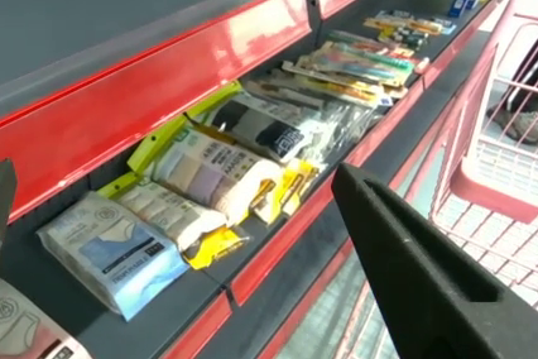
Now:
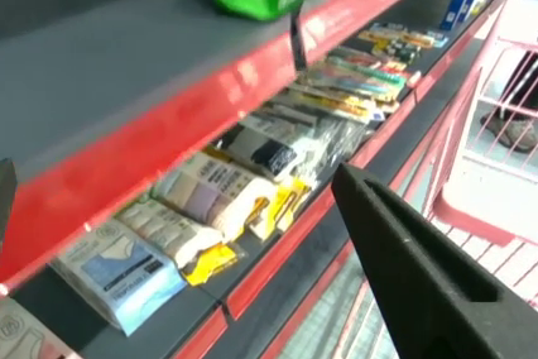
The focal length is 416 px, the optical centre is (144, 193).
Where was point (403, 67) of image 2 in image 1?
[411, 53]
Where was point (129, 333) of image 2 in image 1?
[129, 317]
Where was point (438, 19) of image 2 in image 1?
[446, 7]
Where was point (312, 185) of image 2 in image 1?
[319, 167]
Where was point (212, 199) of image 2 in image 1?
[216, 181]
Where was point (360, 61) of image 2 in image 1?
[366, 47]
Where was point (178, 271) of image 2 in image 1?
[180, 254]
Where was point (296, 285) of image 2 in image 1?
[300, 275]
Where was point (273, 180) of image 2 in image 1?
[279, 161]
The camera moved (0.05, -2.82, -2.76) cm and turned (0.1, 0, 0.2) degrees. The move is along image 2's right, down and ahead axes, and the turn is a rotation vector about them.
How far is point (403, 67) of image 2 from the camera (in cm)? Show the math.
In image 1: (411, 53)
Lens distortion: small
Without the rotation = (411, 53) rotated by (-0.1, 0, -0.2) degrees = (410, 53)
Parallax in y = 53 − 67 = -14 px
Pixels from centre = 53 − 193 = -140 px
Depth = (focal length × move down − pixels from centre × move ahead) ÷ parallax = (416 × (-2.82) − (-140) × (-2.76)) ÷ (-14) = (-1173.12 − 386.4) ÷ (-14) = -1559.52 ÷ (-14) = 111.4 cm
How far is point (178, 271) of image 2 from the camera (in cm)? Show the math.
In image 1: (180, 254)
Lens distortion: small
Without the rotation = (180, 254) rotated by (-0.1, 0, -0.2) degrees = (180, 255)
Parallax in y = 255 − 271 = -16 px
Pixels from centre = 255 − 193 = 62 px
Depth = (focal length × move down − pixels from centre × move ahead) ÷ parallax = (416 × (-2.82) − 62 × (-2.76)) ÷ (-16) = (-1173.12 − (-171.12)) ÷ (-16) = -1002 ÷ (-16) = 62.6 cm
